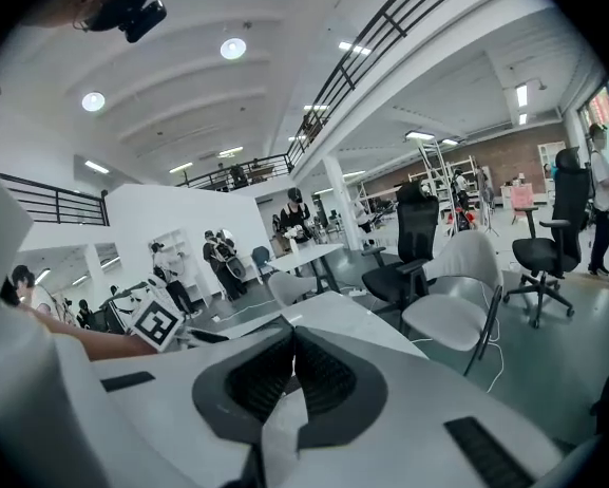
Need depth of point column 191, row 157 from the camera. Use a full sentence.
The distance between the camera and point column 191, row 157 comes out to 560 cm.
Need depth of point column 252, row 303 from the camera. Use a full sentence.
The distance between the camera and point column 252, row 303 comes out to 270 cm.
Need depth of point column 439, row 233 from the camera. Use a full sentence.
The distance between the camera and point column 439, row 233 comes out to 203 cm.
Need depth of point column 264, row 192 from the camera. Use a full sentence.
The distance between the camera and point column 264, row 192 comes out to 506 cm.
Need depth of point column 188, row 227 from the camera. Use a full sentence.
The distance between the camera and point column 188, row 227 comes out to 315 cm.
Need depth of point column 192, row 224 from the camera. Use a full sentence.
The distance between the camera and point column 192, row 224 comes out to 319 cm.
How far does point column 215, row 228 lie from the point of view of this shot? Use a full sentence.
The distance between the lens and point column 215, row 228 is 343 cm.
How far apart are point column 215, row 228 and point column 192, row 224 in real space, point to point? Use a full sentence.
The distance separating point column 215, row 228 and point column 192, row 224 is roughly 56 cm.
